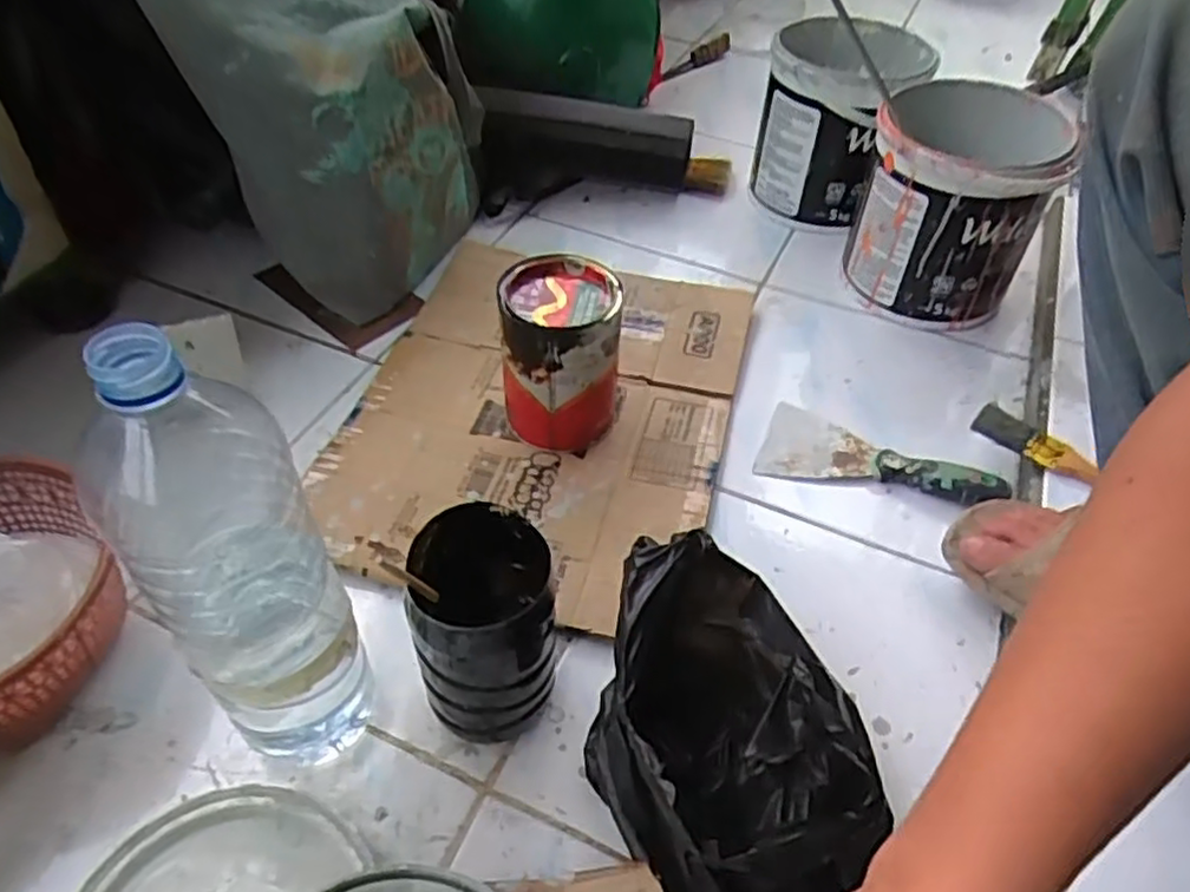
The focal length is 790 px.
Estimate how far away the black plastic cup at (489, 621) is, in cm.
48.1
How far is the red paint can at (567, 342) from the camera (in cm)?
66.1
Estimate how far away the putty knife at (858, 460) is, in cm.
68.1
